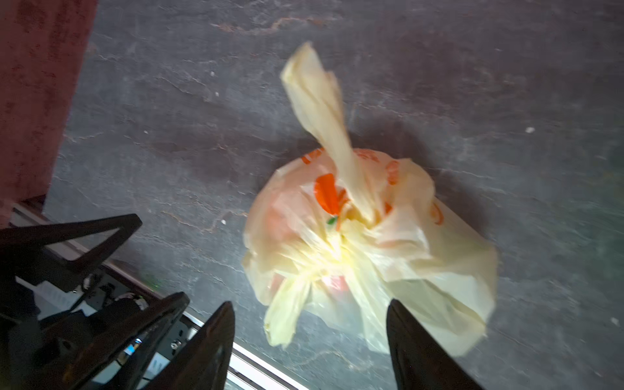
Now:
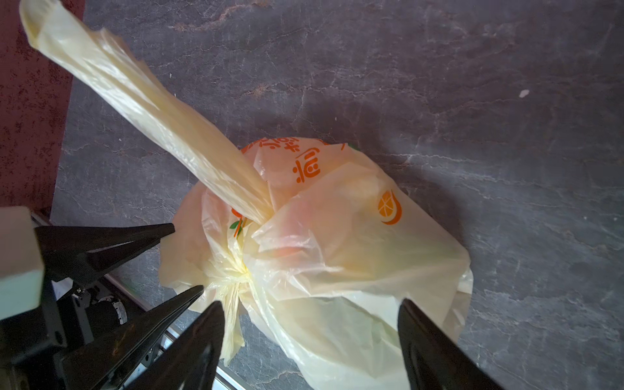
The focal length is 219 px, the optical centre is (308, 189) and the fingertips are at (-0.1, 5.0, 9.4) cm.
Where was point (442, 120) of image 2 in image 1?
[469, 144]
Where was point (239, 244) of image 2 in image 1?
[340, 237]
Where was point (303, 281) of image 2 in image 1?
[410, 266]
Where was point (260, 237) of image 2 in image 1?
[380, 231]
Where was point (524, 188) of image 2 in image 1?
[525, 200]
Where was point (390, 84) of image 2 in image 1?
[430, 110]
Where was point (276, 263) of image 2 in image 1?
[392, 252]
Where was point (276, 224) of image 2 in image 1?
[392, 222]
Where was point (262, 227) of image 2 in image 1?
[381, 224]
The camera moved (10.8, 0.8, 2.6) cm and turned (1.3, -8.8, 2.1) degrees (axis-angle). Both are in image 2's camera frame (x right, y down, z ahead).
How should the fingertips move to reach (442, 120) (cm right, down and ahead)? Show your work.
Match in image 1: (469, 144)
Lens distortion: small
With the camera's turn undone = (469, 144) rotated by (-1.3, 8.8, -2.1) degrees = (525, 136)
Parallax in x = 525 - 442 = 83 px
Pixels from centre = 525 - 308 = 217 px
Depth = (focal length * move right - pixels from centre * move ahead) / parallax = (219 * 10.8 - 217 * 2.6) / 83 = (2365.2 - 564.2) / 83 = 1801 / 83 = 21.7 cm
Right of the camera: about 13.2 cm
Down from the camera: about -6.4 cm
From the fingertips = (right, down, depth) - fingertips = (13.2, -6.4, 21.7) - (-0.1, 5.0, 9.4) = (13.3, -11.4, 12.3) cm
Is that point where the fingertips would close? no
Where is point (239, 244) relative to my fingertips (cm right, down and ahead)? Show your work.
Match in image 1: (340, 237)
Lens distortion: small
With the camera's turn undone = (340, 237) rotated by (-1.3, 8.8, -2.1) degrees = (378, 242)
Parallax in x = 378 - 239 = 139 px
Pixels from centre = 378 - 308 = 70 px
Depth = (focal length * move right - pixels from centre * move ahead) / parallax = (219 * 10.8 - 70 * 2.6) / 139 = (2365.2 - 182) / 139 = 2183.2 / 139 = 15.7 cm
Right of the camera: about -5.0 cm
Down from the camera: about 3.8 cm
From the fingertips = (right, down, depth) - fingertips = (-5.0, 3.8, 15.7) - (-0.1, 5.0, 9.4) = (-4.9, -1.2, 6.3) cm
Is that point where the fingertips would close? no
